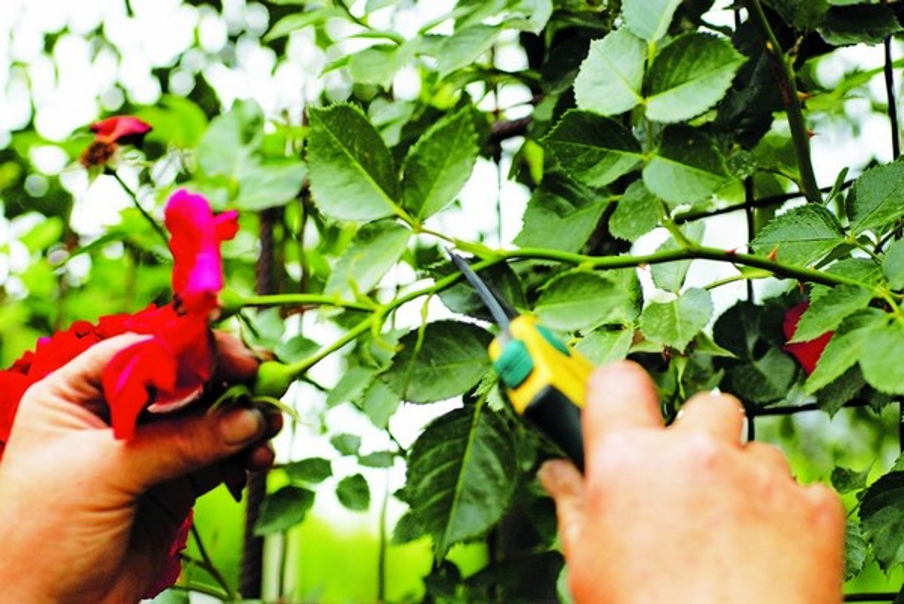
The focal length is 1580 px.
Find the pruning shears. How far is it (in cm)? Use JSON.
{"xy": [535, 369], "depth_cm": 56.9}
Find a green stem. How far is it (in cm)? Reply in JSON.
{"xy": [305, 302], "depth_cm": 62.5}
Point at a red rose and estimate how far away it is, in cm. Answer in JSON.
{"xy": [198, 249], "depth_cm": 60.2}
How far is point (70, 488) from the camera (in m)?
0.671
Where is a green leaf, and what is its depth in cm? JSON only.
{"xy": [461, 476], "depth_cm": 63.0}
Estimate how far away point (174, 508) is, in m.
0.755
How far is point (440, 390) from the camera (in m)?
0.639
